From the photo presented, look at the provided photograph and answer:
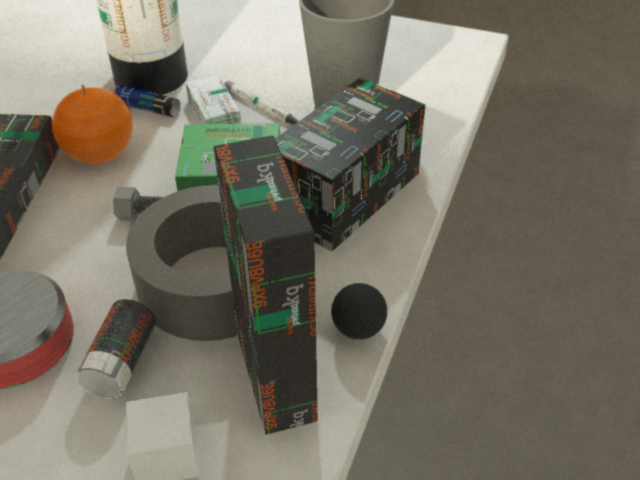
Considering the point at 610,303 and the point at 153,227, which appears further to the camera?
the point at 610,303

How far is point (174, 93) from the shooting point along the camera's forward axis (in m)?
0.79

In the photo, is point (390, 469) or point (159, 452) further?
point (390, 469)

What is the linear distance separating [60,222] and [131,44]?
198 mm

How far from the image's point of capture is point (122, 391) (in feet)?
1.67

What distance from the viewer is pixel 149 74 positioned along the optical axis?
76.3 centimetres

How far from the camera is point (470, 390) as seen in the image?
1.53m

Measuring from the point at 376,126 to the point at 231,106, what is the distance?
176 mm

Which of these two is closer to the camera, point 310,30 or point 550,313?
point 310,30

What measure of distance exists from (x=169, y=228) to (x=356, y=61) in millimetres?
234

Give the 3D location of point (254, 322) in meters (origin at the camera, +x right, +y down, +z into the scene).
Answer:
(-0.036, 0.045, 0.422)

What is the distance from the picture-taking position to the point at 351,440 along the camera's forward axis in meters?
0.50

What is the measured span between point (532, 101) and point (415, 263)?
1772 mm

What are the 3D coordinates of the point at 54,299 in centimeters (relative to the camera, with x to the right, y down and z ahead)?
(-18.4, 4.1, 53.9)

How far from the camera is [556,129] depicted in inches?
84.51

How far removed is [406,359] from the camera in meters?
1.58

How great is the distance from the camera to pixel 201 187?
0.60m
